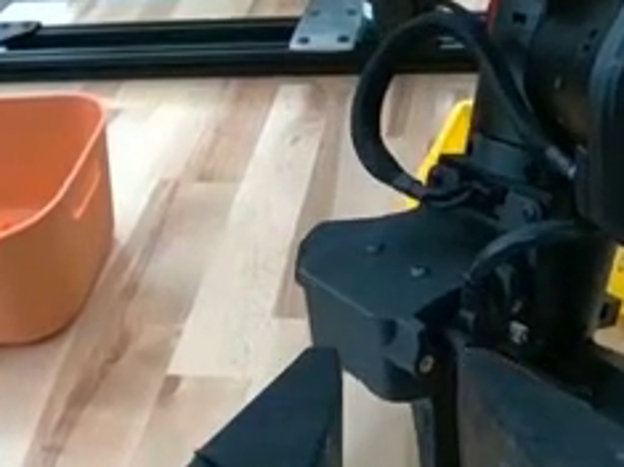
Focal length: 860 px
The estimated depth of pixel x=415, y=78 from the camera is 65.1 cm.
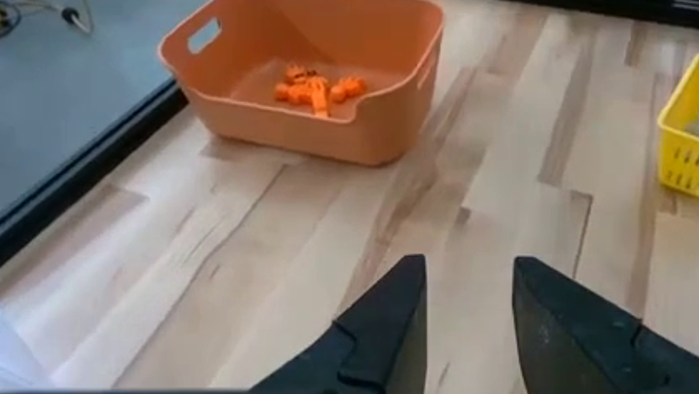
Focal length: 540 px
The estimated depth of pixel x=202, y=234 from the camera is 39.4 cm.
